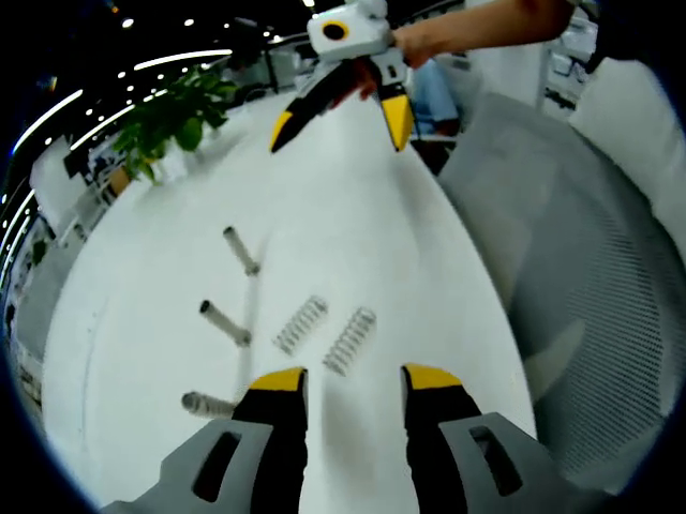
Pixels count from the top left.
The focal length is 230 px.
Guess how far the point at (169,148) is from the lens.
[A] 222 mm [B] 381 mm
[B] 381 mm
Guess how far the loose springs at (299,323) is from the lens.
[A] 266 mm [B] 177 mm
[B] 177 mm
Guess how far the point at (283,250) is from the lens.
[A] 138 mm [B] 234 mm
[B] 234 mm
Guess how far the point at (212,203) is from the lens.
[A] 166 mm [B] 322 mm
[B] 322 mm
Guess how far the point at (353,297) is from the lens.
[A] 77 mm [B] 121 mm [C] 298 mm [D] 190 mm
[D] 190 mm
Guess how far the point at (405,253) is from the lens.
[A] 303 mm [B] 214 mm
[B] 214 mm
